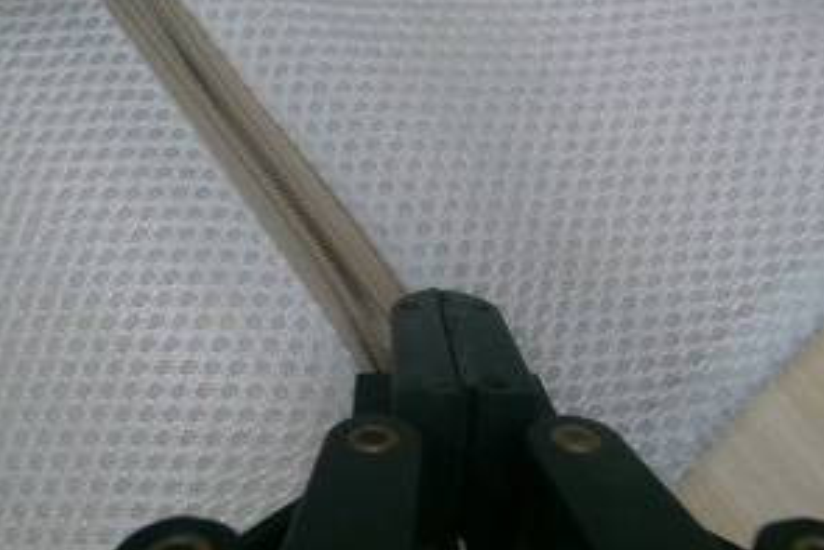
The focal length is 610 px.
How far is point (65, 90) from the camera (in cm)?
12.8
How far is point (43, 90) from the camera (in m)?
0.128
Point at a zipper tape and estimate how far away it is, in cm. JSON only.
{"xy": [275, 154], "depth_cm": 12.3}
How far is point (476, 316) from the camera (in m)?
0.086
